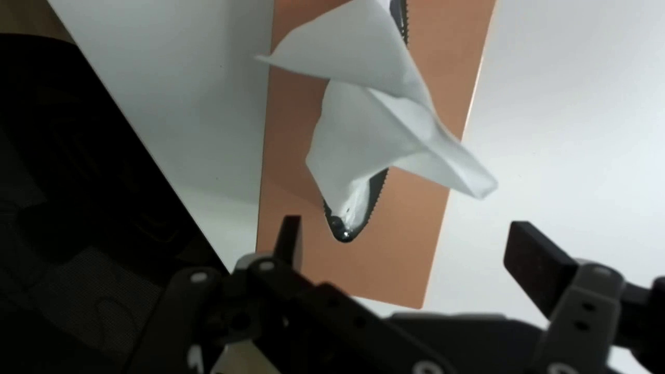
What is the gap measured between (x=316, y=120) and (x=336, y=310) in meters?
0.148

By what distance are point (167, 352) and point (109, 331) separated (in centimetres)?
52.3

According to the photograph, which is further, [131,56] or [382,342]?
[131,56]

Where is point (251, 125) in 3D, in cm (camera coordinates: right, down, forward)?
(-7.7, -5.8, 35.2)

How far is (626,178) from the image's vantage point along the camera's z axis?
31.3 centimetres

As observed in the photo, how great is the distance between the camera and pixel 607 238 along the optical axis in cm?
33.1

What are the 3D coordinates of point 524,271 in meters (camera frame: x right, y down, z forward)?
(0.072, 0.031, 0.145)

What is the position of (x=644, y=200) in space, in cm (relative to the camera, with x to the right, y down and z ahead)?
(25.6, 1.0, 31.6)

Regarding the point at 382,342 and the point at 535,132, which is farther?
the point at 535,132

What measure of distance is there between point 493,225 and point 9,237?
0.542m

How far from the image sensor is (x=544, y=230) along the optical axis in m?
0.338

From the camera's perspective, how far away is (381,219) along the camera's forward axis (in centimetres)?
23.0

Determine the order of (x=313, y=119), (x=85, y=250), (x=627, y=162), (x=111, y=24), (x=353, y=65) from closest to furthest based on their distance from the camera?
1. (x=353, y=65)
2. (x=313, y=119)
3. (x=627, y=162)
4. (x=111, y=24)
5. (x=85, y=250)

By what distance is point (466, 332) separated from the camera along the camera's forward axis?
0.298 ft

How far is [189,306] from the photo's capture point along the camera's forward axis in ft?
0.312

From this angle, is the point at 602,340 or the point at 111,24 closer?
the point at 602,340

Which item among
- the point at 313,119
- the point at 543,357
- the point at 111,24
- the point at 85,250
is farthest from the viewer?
the point at 85,250

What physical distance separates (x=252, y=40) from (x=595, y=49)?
27.1 cm

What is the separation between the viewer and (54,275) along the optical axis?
1.580 feet

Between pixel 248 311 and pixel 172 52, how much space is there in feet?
0.996

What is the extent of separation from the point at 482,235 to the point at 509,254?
0.202 metres

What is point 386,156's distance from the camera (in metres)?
0.137

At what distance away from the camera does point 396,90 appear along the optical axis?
0.415 ft
